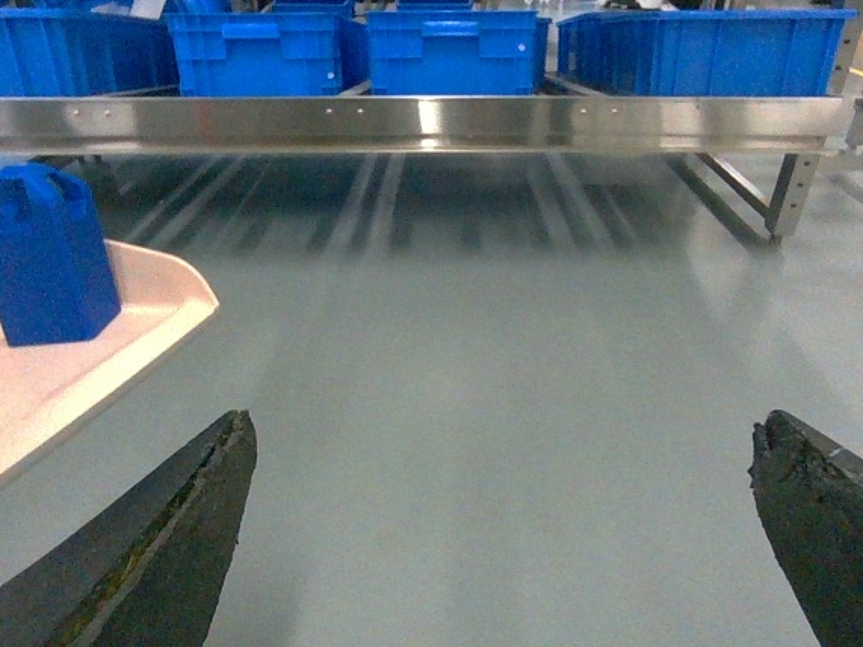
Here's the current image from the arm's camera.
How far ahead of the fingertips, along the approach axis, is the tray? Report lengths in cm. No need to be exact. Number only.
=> 13
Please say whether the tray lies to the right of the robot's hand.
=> No.
